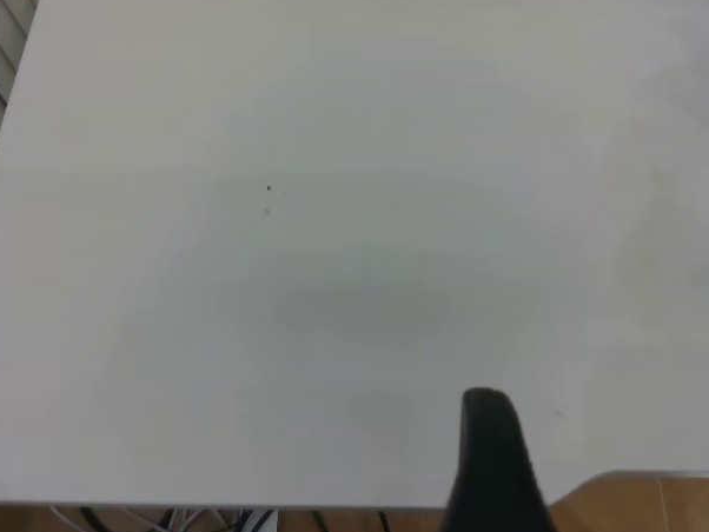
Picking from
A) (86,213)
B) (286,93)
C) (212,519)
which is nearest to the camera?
(86,213)

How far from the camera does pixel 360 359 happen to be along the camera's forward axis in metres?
0.496

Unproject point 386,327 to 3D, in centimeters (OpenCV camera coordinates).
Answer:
(2.3, 4.4, 50.6)

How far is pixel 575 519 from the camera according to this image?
1.406 meters

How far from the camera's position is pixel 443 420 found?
112 millimetres

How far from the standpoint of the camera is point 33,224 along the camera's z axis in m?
0.552

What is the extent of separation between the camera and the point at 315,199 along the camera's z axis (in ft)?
1.816

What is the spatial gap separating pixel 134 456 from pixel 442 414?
0.405 metres

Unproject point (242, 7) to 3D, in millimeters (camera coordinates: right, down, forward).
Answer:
(-98, -226, 641)

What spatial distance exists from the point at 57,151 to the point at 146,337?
0.181 m

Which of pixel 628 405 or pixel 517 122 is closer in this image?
pixel 628 405

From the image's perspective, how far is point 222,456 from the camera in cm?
47.1

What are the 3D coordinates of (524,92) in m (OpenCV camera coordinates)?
(0.139, -0.142, 0.591)

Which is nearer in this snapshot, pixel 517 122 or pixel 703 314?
pixel 703 314

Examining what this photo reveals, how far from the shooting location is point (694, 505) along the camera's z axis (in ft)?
4.621

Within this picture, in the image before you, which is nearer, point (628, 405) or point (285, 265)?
point (628, 405)

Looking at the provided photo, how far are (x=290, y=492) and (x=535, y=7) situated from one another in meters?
0.452

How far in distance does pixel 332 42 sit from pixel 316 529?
1072 mm

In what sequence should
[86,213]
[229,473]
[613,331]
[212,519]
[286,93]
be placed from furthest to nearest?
[212,519], [286,93], [86,213], [613,331], [229,473]

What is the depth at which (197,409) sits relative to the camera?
48.5 cm

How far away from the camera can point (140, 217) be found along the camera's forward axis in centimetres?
55.2

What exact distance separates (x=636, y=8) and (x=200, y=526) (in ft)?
4.080

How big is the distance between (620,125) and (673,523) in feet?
3.623
